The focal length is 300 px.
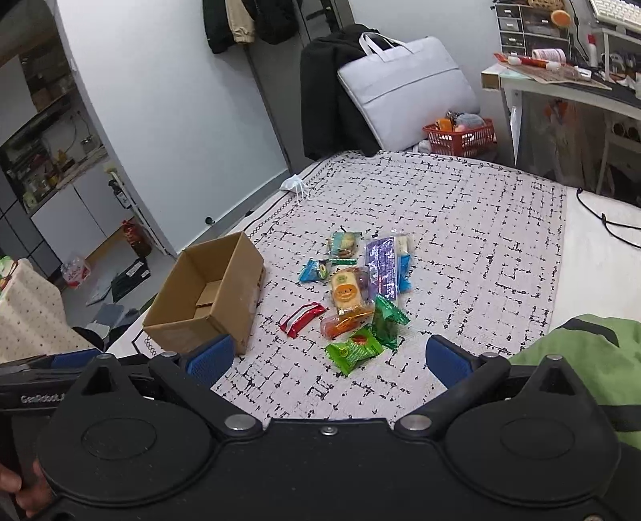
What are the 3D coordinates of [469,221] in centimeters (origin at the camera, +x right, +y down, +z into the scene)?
(25.1, -7.6, 49.1)

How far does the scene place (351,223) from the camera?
0.597 metres

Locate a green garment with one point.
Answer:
(592,353)

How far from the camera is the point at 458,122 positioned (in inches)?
27.99

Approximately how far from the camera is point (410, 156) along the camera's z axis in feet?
2.276

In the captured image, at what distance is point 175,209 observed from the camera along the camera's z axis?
1445 mm

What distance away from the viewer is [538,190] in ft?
1.610

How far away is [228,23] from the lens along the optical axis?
1.069 m

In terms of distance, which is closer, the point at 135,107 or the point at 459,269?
the point at 459,269

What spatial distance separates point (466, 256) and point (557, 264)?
0.516 ft

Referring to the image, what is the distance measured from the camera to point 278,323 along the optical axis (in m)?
0.467

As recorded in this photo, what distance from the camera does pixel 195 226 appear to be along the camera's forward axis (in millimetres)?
1565

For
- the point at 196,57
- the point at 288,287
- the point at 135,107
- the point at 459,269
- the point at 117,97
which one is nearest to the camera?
the point at 459,269

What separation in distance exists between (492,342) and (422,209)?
0.310 m

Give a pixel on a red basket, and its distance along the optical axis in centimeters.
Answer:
(460, 136), 63.2 centimeters

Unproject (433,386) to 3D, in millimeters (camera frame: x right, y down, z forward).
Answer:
(122, 143, 314)

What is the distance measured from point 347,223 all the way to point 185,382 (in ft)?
1.804

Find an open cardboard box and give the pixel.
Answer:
(208, 301)

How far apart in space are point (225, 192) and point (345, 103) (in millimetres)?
1122

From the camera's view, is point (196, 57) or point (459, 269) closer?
point (459, 269)
